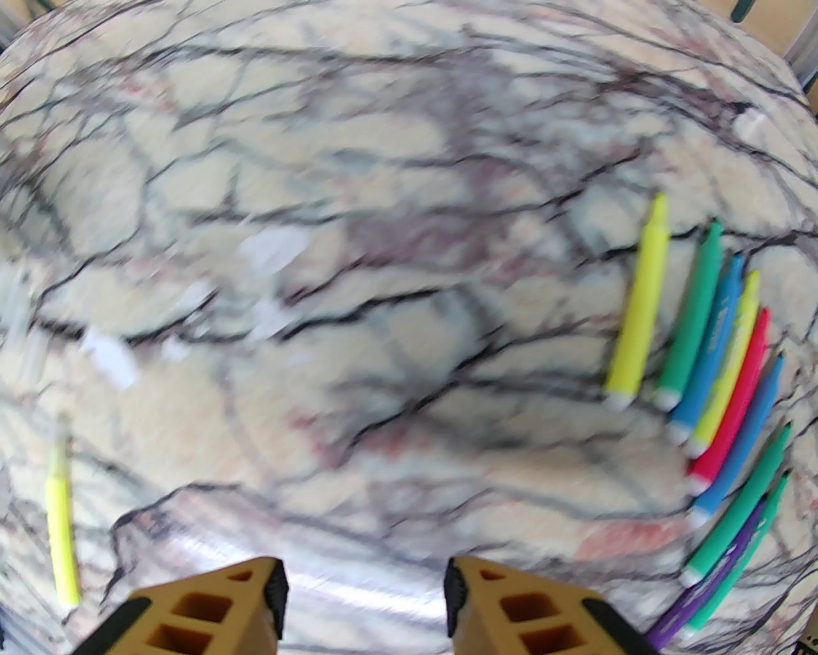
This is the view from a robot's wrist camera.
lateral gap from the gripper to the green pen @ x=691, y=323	Right 0.162 m
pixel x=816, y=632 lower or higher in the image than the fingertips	Lower
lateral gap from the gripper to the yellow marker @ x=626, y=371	Right 0.118 m
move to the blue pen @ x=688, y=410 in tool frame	Right 0.156 m / down 0.025 m / forward 0.069 m
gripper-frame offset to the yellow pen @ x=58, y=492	Left 0.191 m / down 0.091 m / forward 0.069 m
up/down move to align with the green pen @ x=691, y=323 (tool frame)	Up 0.010 m
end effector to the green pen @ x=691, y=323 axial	0.095 m
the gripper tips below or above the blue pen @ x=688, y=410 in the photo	Below
